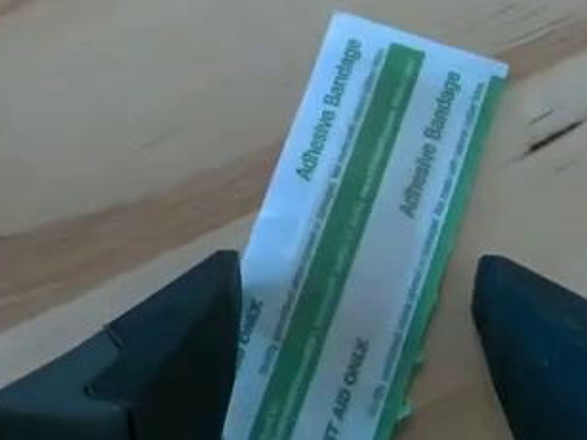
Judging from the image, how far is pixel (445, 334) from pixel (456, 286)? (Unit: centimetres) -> A straight line from pixel (445, 334) to pixel (456, 286) would be 0.8 cm long.
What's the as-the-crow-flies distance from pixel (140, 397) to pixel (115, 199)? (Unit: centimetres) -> The 3D distance between pixel (140, 397) and pixel (115, 199) comes to 5.7 cm.
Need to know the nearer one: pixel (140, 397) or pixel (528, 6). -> In the depth comparison of pixel (140, 397) and pixel (528, 6), the closer one is pixel (140, 397).
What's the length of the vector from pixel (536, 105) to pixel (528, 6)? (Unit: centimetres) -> Pixel (536, 105) and pixel (528, 6) sit about 1.9 cm from each other.
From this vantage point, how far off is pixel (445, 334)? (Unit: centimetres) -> Seen from the camera, pixel (445, 334) lies at a depth of 10.5 cm.
